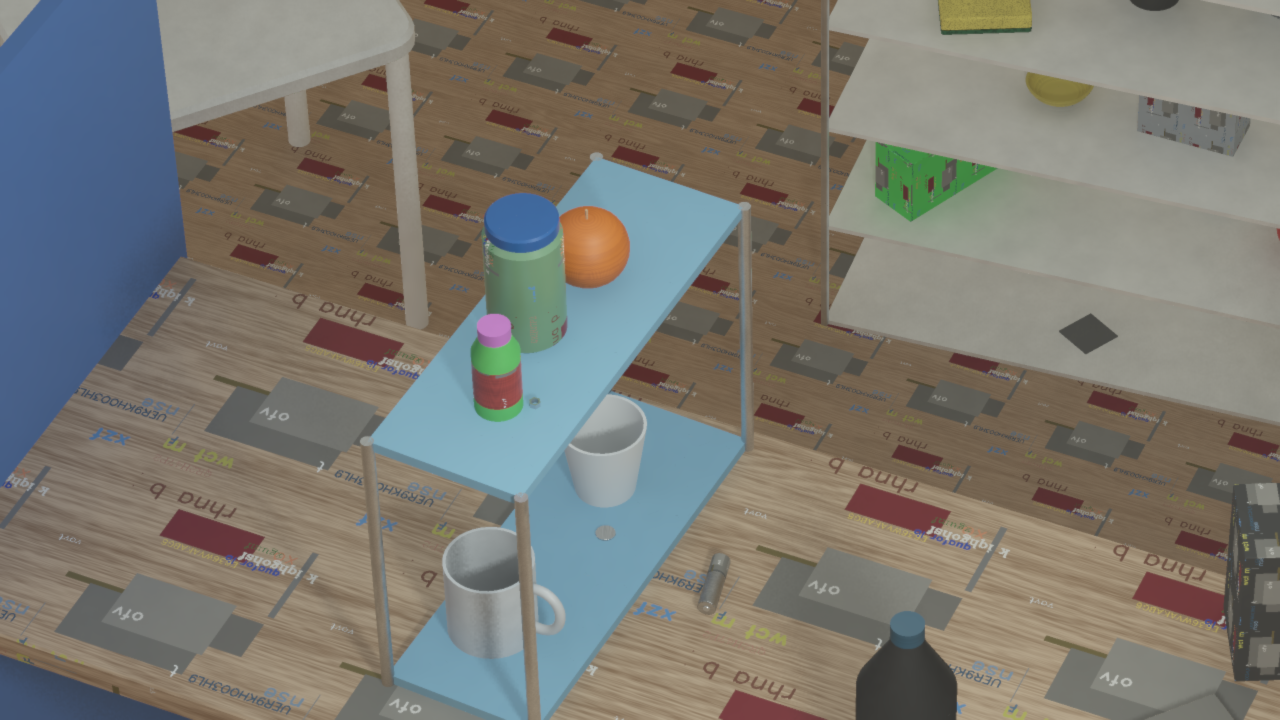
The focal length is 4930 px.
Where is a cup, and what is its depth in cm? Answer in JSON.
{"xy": [608, 453], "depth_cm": 467.5}
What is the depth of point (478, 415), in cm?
439.8
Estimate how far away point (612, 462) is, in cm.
468.3
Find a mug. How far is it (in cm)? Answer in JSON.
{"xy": [490, 594], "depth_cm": 453.9}
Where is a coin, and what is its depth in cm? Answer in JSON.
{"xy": [605, 533], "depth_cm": 471.1}
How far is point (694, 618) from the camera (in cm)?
464.5
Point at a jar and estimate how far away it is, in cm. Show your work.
Location: (526, 269)
Edges: (520, 193), (528, 352)
Size in the image = √((528 − 520)² + (352 − 193)²) = 159 px
Real size ≈ 14.8 cm
Distance from the camera = focal length × real size ÷ size in the image = 4930 × 14.8 ÷ 159 = 458.9 cm
